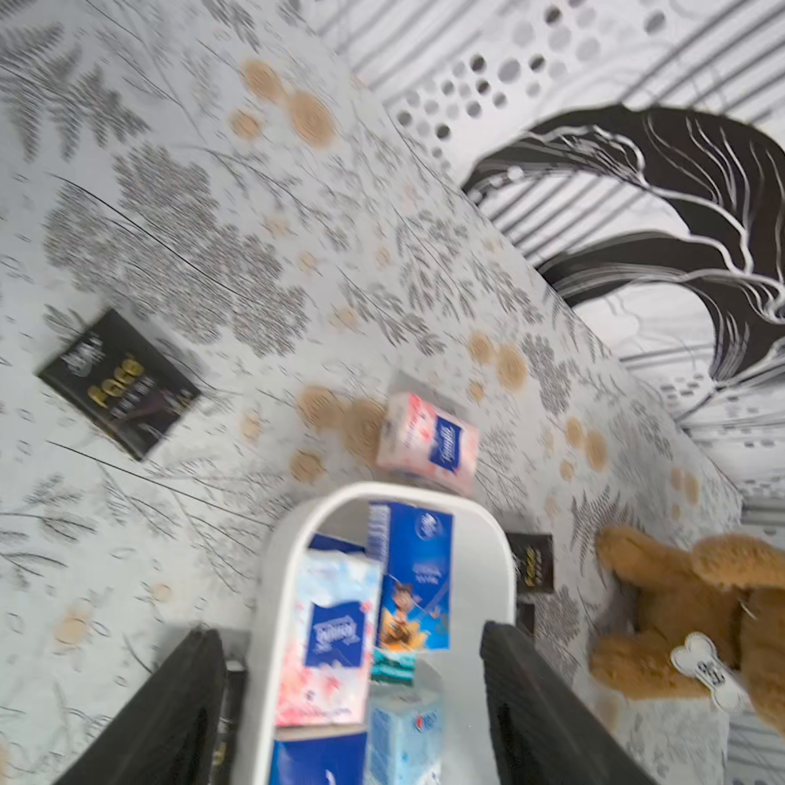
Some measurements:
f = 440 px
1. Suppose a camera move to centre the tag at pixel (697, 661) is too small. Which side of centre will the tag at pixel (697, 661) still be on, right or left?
right
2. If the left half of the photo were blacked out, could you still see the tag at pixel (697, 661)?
yes
